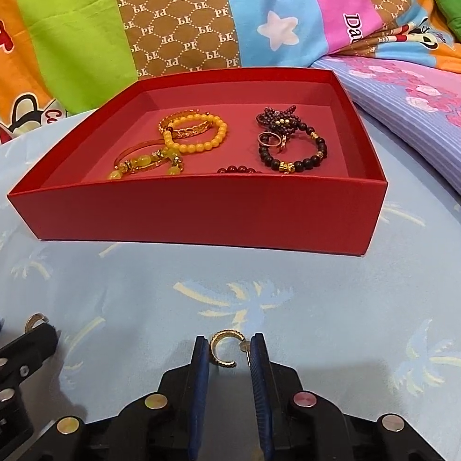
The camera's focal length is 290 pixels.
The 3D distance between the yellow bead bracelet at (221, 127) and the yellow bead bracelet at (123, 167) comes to 4.0 in.
